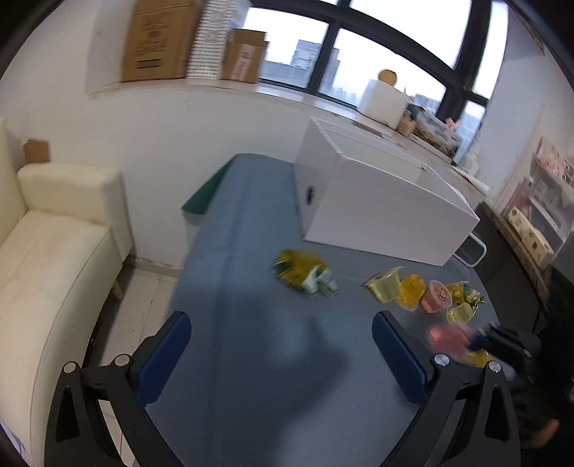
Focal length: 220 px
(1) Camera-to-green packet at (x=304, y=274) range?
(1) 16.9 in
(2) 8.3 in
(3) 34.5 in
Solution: (2) 8.3 in
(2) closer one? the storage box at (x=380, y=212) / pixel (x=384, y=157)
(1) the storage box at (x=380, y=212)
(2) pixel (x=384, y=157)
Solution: (1) the storage box at (x=380, y=212)
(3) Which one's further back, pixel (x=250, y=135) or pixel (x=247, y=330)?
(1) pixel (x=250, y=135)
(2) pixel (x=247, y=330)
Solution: (1) pixel (x=250, y=135)
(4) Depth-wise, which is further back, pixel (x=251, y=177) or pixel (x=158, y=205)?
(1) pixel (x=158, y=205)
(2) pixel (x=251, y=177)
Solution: (1) pixel (x=158, y=205)
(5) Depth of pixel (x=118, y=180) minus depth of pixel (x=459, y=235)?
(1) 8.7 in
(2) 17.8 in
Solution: (1) 8.7 in
